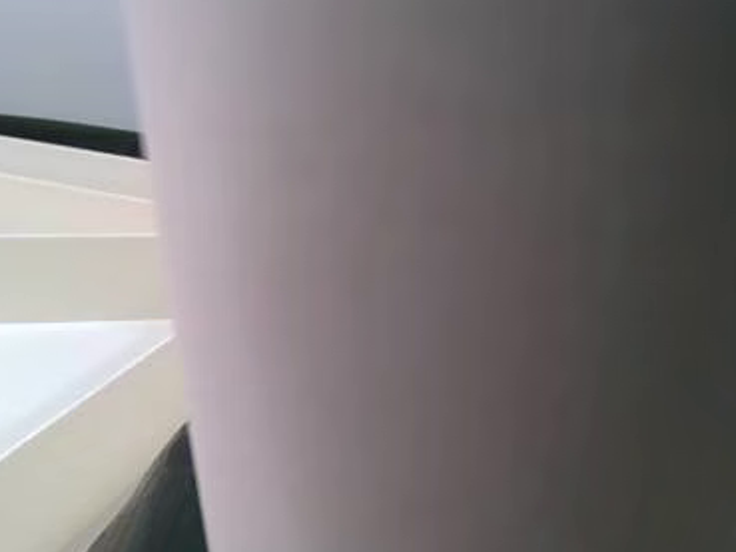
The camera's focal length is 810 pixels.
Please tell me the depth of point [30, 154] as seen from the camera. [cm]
37.8 cm

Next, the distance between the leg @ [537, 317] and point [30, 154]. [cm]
37.7 cm

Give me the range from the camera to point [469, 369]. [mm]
47 mm

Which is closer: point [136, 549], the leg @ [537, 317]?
the leg @ [537, 317]

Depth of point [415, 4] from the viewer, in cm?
4.1 cm

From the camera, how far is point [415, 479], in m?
0.050 m

